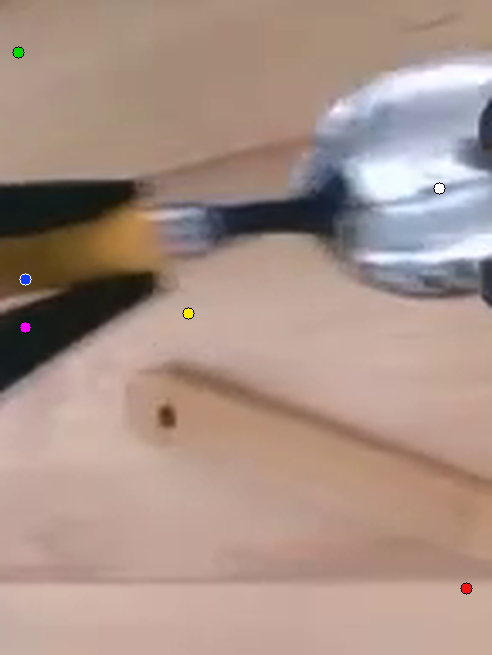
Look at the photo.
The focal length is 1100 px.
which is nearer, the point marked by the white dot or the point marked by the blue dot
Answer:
the point marked by the white dot
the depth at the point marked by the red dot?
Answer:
about 0.324 m
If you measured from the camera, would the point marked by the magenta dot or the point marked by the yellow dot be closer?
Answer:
the point marked by the magenta dot
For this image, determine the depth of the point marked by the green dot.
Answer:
about 0.395 m
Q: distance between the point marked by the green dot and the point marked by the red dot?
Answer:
about 0.238 m
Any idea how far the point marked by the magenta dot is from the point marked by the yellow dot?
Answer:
about 0.149 m
